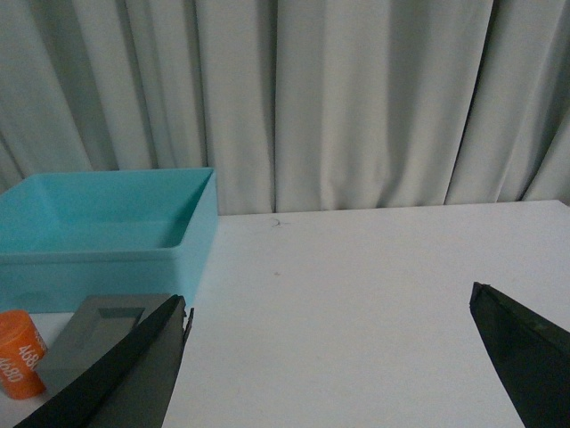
Question: Which direction, right or left, would the cylinder seen at x=17, y=351 travel in this view if relocated farther from the gripper on the same side?
Answer: left

Question: Is the cylinder seen at x=17, y=351 in the direction the gripper goes when it moves left in the camera image?
Answer: yes

